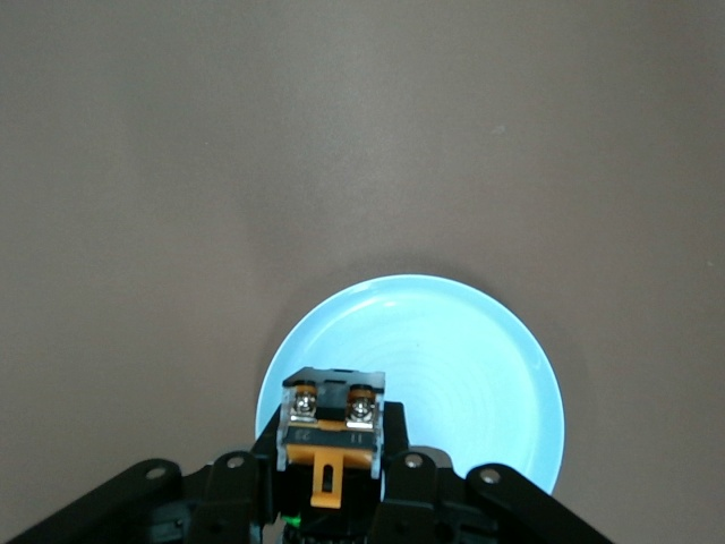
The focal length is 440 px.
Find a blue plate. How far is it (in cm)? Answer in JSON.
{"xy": [466, 363], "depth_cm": 27.8}
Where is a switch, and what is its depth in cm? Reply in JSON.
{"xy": [332, 430], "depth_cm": 13.0}
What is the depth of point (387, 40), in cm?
29.1
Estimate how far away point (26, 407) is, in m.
0.28
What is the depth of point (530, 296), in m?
0.29
